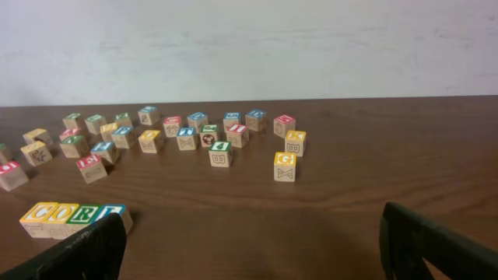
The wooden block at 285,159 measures 0.03 meters across.
